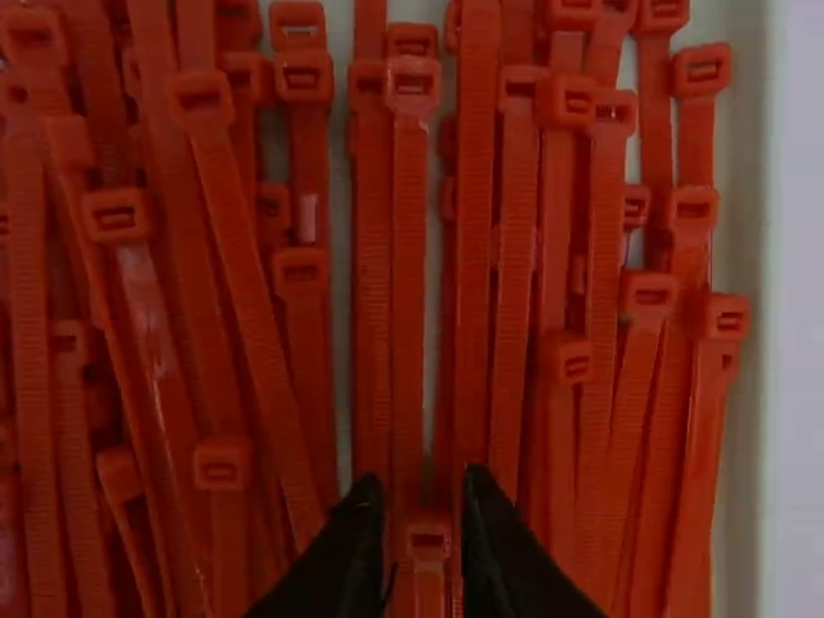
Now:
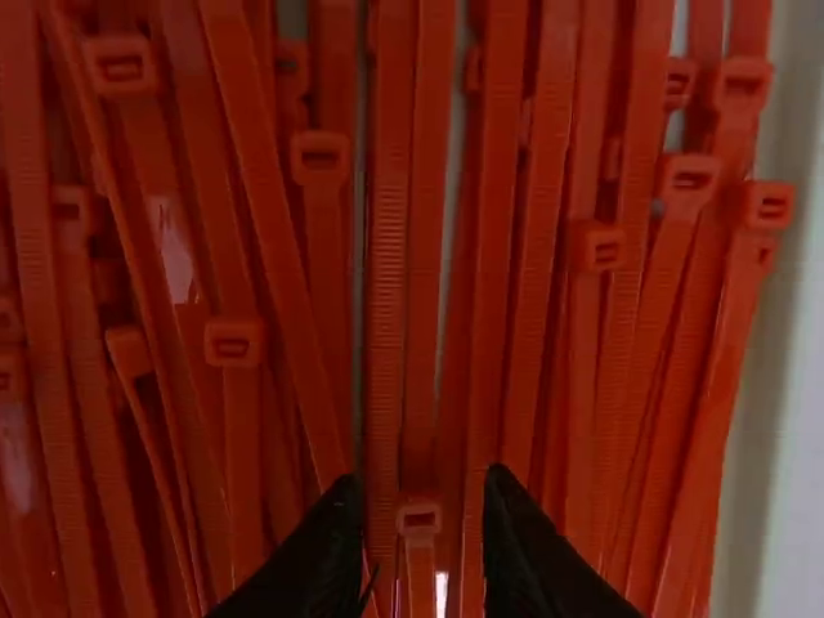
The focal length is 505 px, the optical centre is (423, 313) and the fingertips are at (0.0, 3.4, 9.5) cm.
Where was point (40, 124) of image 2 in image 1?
[42, 270]
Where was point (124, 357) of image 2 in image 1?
[114, 483]
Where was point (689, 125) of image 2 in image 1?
[648, 245]
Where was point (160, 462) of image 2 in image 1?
[147, 585]
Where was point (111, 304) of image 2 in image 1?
[103, 428]
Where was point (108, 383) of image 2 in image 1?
[98, 506]
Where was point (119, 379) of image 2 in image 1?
[108, 503]
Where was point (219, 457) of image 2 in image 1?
[206, 576]
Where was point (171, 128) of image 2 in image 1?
[161, 267]
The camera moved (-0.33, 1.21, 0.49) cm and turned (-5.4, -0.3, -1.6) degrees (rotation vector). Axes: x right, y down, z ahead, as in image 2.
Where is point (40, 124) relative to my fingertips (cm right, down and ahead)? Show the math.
Match in image 1: (42, 270)
Lens distortion: small
Without the rotation = (42, 270) rotated by (5.4, 0.3, 1.6) degrees = (43, 211)
Disparity in y = 211 − 124 = 87 px
Pixels from centre = 211 − 313 = -102 px
Depth = (focal length × move down − pixels from centre × move ahead) / disparity = (505 × 1.21 − (-102) × 0.49) / 87 = (611.05 − (-49.98)) / 87 = 661.03 / 87 = 7.6 cm
Right of the camera = (x − centre x) × depth / focal length = (40 − 423) × 7.6 / 505 = -5.8 cm
Down from the camera = (y − centre y) × depth / focal length = (124 − 313) × 7.6 / 505 = -2.8 cm
Offset = (right, down, depth) − fingertips = (-5.8, -2.8, 7.6) − (0.0, 3.4, 9.5) = (-5.8, -6.2, -1.9) cm
Would the fingertips close on that exact spot? no
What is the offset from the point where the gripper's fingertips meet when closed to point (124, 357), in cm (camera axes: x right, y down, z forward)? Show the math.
Match in image 1: (114, 483)
Lens distortion: small
Without the rotation = (114, 483) rotated by (5.4, 0.3, 1.6) degrees = (122, 423)
Disparity in y = 423 − 357 = 66 px
Pixels from centre = 423 − 313 = 110 px
Depth = (focal length × move down − pixels from centre × move ahead) / disparity = (505 × 1.21 − 110 × 0.49) / 66 = (611.05 − 53.9) / 66 = 557.15 / 66 = 8.4 cm
Right of the camera = (x − centre x) × depth / focal length = (124 − 423) × 8.4 / 505 = -5.0 cm
Down from the camera = (y − centre y) × depth / focal length = (357 − 313) × 8.4 / 505 = 0.7 cm
Offset = (right, down, depth) − fingertips = (-5.0, 0.7, 8.4) − (0.0, 3.4, 9.5) = (-5.0, -2.7, -1.1) cm
Would the fingertips close on that exact spot? no
